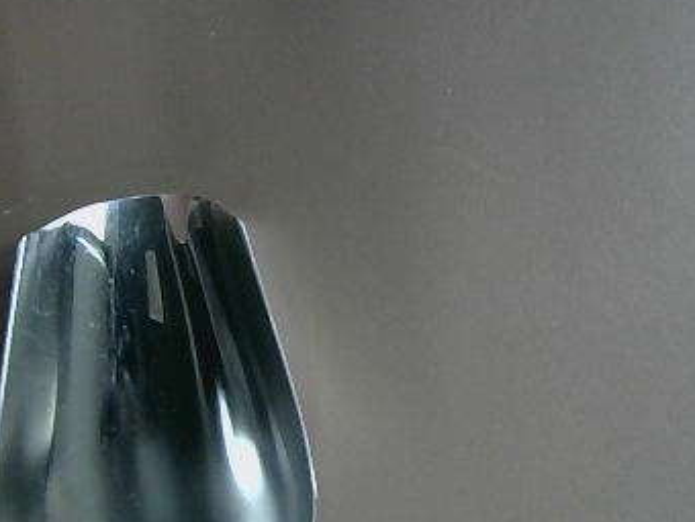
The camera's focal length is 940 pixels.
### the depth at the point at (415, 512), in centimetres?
32 centimetres

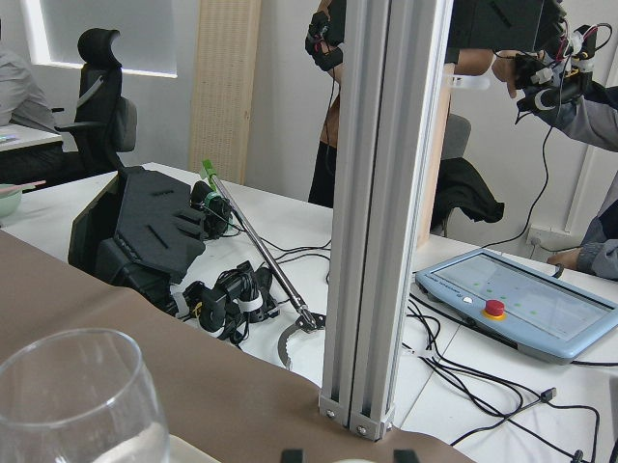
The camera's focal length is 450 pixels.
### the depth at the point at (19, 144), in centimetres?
180 centimetres

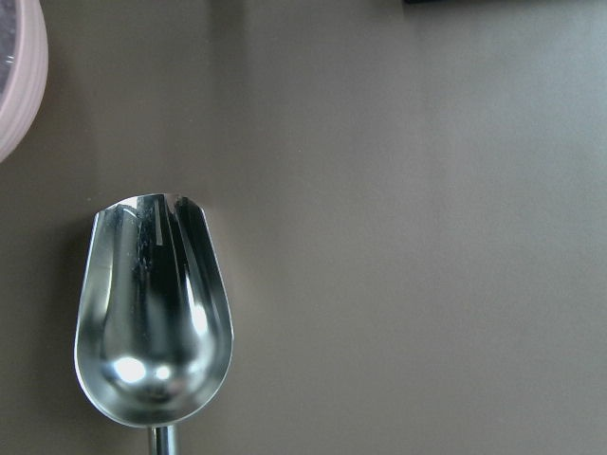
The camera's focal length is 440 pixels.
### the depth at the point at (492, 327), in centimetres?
34 centimetres

